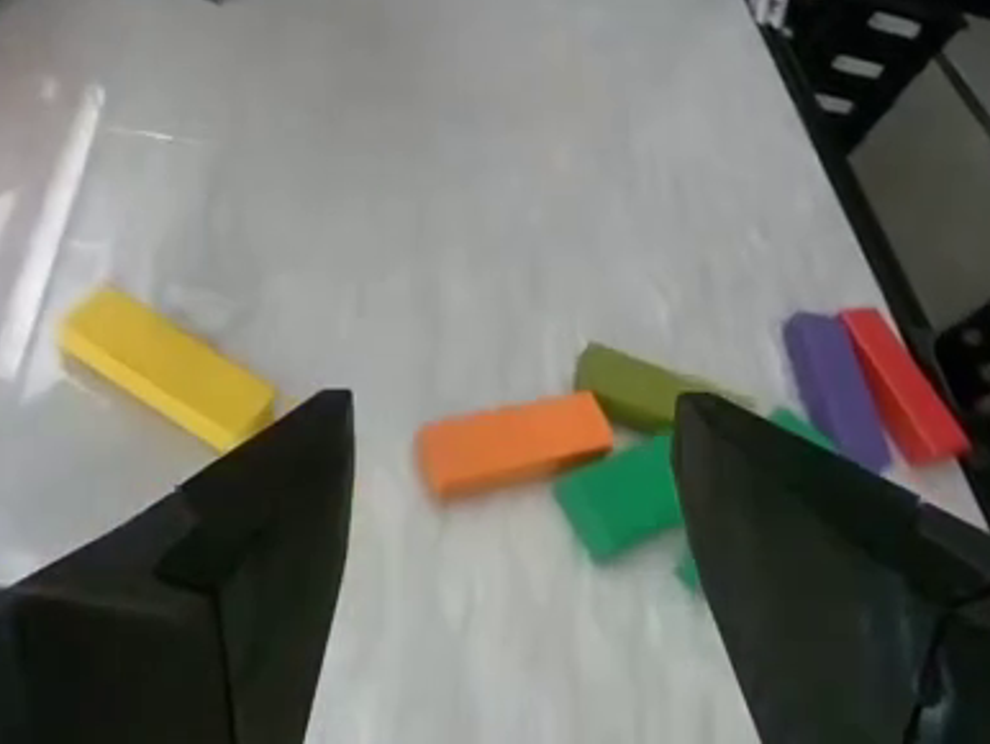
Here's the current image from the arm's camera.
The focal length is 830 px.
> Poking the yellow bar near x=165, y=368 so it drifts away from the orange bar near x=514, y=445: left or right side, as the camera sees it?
Right.
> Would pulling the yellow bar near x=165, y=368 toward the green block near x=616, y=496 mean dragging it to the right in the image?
Yes.
